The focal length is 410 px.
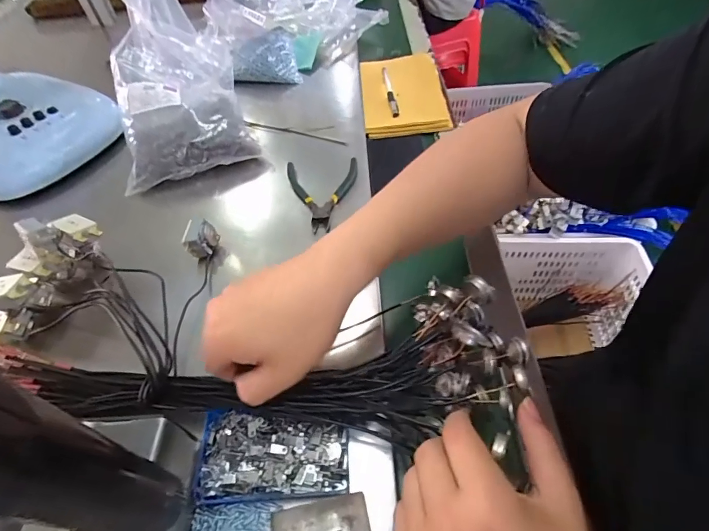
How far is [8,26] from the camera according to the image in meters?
0.929

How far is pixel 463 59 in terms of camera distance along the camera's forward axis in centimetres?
168.9

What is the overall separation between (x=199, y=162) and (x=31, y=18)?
2.511 feet

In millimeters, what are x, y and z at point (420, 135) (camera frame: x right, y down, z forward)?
(102, -196, 608)

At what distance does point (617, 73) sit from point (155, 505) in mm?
393

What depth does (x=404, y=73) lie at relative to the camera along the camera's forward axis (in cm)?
70.9

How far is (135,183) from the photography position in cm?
53.5

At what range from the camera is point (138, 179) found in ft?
1.751

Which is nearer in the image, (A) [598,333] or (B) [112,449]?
(B) [112,449]

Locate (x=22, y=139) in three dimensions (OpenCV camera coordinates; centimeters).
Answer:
(-43.6, -16.6, 55.6)

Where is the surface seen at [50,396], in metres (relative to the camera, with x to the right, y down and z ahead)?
(-0.242, 0.105, 0.337)

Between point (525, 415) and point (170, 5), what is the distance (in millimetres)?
749

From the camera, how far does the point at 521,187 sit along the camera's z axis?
35.3 centimetres

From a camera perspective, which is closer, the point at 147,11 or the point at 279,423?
the point at 279,423

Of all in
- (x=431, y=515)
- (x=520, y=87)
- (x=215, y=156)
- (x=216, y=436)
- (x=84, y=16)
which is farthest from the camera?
(x=520, y=87)

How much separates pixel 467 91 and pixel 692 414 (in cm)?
154.3

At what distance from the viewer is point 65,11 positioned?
96.0cm

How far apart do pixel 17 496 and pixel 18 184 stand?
0.560 m

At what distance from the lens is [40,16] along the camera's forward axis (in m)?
0.956

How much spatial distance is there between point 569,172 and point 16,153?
2.150 feet

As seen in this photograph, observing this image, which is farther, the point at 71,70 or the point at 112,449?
the point at 71,70

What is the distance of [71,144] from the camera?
22.90 inches

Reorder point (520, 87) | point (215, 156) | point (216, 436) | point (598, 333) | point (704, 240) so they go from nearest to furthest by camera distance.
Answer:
point (704, 240) → point (216, 436) → point (215, 156) → point (598, 333) → point (520, 87)
